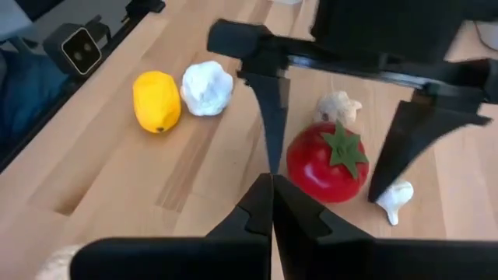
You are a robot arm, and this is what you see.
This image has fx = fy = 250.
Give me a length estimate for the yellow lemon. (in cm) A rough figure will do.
6 cm
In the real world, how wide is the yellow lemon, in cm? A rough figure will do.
4 cm
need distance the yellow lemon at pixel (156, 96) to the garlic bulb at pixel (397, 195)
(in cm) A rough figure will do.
24 cm
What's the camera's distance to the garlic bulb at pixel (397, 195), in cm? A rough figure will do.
21 cm
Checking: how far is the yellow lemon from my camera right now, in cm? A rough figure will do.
25 cm
